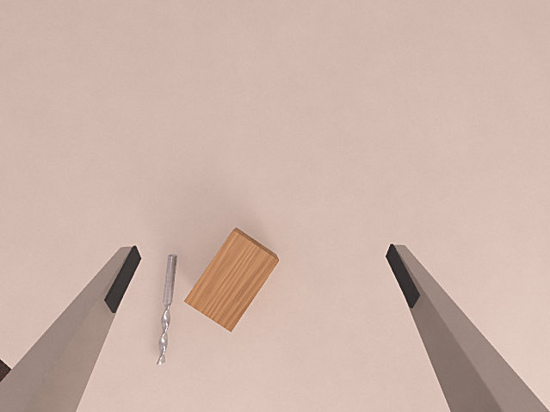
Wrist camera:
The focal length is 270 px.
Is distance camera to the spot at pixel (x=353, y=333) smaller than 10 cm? No.
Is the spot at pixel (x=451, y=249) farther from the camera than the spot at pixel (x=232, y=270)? Yes.
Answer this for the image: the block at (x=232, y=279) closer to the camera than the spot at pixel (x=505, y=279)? Yes.
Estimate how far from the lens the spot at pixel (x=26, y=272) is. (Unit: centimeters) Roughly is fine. Approximately 24 cm.
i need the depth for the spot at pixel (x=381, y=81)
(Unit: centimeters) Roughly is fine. 27 cm from the camera.
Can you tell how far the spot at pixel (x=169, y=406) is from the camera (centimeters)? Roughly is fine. Estimated at 25 cm.
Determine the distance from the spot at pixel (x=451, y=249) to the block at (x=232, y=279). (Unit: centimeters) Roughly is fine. ~22 cm
